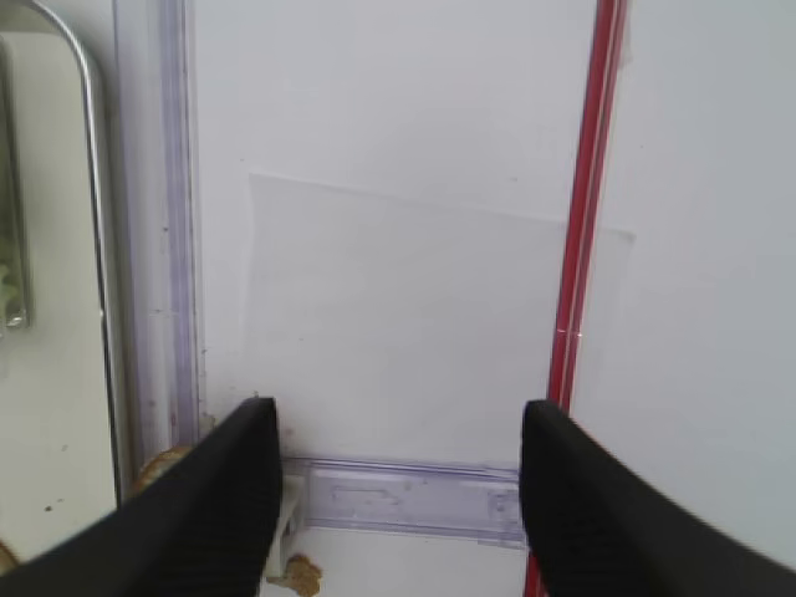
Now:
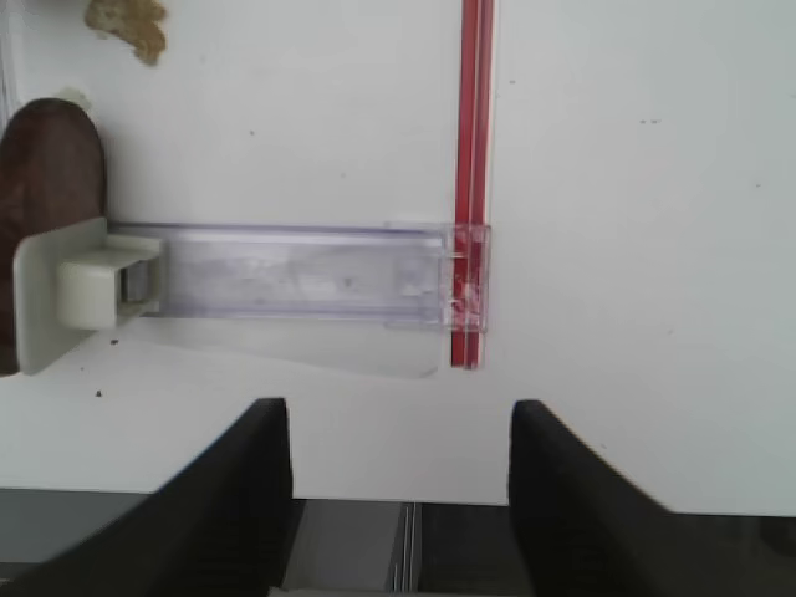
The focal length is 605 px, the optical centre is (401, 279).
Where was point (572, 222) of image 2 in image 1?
out of view
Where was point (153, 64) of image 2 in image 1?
out of view
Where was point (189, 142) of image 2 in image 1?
out of view
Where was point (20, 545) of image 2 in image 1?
out of view
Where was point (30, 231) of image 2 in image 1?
out of view
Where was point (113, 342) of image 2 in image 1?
out of view
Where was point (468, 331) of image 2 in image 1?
out of view
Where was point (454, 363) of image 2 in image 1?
out of view
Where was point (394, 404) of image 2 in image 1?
out of view
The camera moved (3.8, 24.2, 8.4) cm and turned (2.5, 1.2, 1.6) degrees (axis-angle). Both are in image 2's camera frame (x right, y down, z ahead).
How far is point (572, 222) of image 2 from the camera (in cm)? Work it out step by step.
Match in image 1: out of view, so can't triangulate
Depth ≈ 21.2 cm
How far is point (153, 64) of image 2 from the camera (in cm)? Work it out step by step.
Match in image 1: out of view, so can't triangulate
Depth ≈ 20.4 cm
